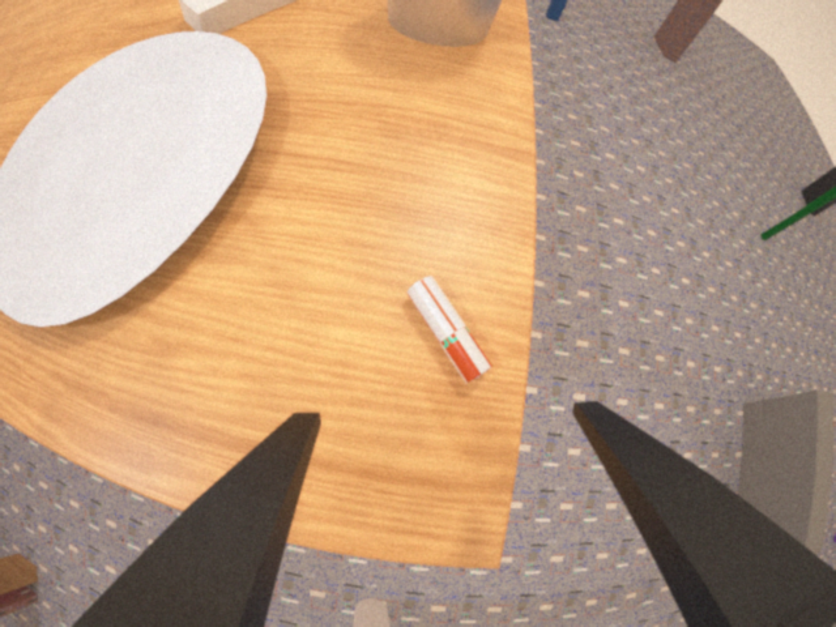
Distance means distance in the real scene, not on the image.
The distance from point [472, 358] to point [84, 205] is 10 inches.
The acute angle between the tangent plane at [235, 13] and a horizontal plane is 90 deg.
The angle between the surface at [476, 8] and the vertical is 4 deg.
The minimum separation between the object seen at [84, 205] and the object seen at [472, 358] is 4 inches.
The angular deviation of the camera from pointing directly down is 18 deg.
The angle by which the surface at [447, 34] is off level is 85 deg.
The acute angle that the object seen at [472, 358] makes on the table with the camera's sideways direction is 57 deg.
